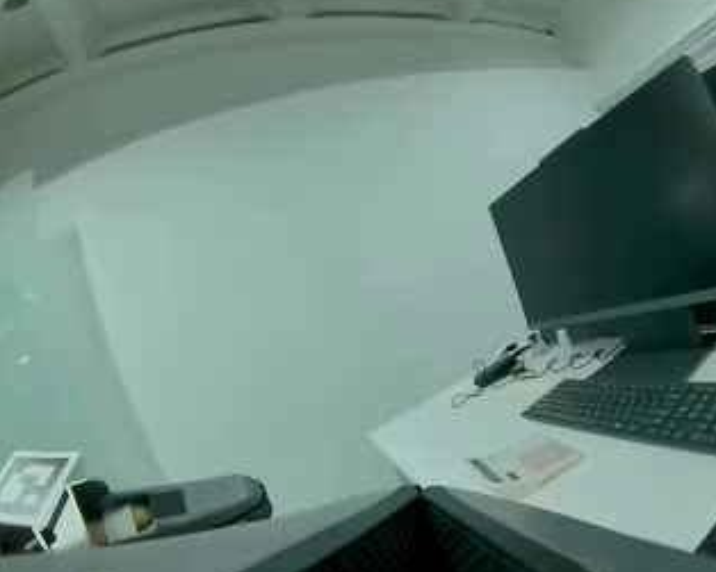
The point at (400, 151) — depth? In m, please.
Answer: 1.881 m
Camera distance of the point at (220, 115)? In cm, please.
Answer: 184.5 cm
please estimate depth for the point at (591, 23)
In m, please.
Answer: 2.108 m
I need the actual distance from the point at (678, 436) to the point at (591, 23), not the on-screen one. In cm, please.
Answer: 338.6 cm
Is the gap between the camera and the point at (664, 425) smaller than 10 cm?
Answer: No
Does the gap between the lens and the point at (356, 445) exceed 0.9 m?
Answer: Yes
